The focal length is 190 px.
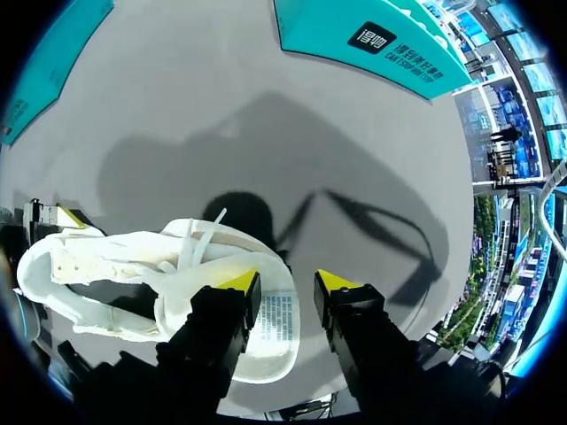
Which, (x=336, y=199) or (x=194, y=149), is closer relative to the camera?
(x=194, y=149)

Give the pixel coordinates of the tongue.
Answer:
(274, 314)

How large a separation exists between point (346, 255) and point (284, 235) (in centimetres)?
8.6

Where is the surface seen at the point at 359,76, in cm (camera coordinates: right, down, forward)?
(11.5, -20.4, 23.4)

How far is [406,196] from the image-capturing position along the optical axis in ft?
0.84

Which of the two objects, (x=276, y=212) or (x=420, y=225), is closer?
(x=276, y=212)

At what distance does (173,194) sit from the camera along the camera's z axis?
164 mm

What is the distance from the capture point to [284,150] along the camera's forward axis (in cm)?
19.8

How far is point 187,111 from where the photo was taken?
16.6 cm

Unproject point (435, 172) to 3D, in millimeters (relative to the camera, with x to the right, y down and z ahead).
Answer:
(300, -65, 290)

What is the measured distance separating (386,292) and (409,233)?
0.341ft

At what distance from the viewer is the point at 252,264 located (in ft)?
0.44

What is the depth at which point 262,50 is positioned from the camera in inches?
7.44

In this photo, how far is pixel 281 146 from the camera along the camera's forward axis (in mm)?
197

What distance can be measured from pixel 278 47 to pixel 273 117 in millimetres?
123

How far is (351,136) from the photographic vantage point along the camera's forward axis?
0.23 meters

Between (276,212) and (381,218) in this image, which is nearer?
(276,212)

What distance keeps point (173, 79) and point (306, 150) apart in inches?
7.48
